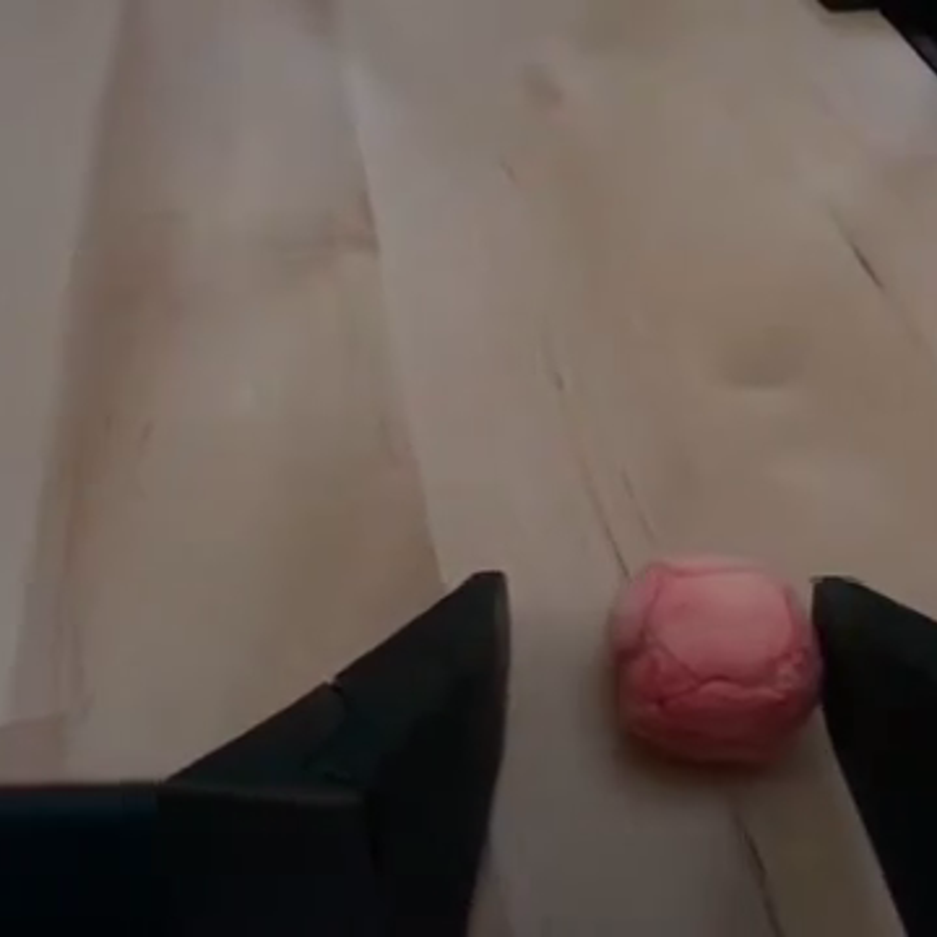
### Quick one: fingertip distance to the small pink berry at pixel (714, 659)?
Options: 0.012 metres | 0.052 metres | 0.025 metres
0.012 metres

